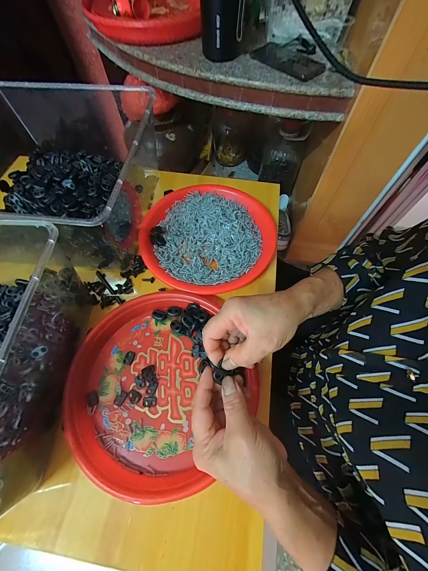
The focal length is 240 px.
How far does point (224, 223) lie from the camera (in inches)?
16.00

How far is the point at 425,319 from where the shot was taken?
0.196 metres

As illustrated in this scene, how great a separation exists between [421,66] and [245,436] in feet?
2.312

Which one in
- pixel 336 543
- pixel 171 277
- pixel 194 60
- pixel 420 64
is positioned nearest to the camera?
pixel 336 543

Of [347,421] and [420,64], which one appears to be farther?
[420,64]

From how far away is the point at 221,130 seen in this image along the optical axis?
3.463 ft

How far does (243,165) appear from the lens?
46.73 inches

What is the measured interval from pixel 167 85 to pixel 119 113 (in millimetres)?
449

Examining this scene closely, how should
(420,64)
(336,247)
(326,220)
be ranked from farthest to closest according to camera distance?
(336,247), (326,220), (420,64)

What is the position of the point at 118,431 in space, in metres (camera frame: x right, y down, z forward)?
(-0.119, 0.181, 0.293)

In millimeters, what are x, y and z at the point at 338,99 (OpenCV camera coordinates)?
(280, -419, 533)

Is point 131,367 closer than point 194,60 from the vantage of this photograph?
Yes

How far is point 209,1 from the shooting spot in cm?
44.8

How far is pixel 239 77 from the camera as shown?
51.4 centimetres

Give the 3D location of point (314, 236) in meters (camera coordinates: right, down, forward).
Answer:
(0.372, -0.181, 0.872)

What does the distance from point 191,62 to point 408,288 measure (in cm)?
64.8

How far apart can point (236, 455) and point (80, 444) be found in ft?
0.626

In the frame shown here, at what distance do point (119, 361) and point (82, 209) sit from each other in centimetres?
25.4

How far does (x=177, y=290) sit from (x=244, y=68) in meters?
0.533

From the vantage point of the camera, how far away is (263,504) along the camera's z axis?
0.191 metres

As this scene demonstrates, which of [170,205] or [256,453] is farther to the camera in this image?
[170,205]

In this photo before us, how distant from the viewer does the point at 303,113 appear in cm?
55.0

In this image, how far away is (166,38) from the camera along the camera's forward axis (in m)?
0.551
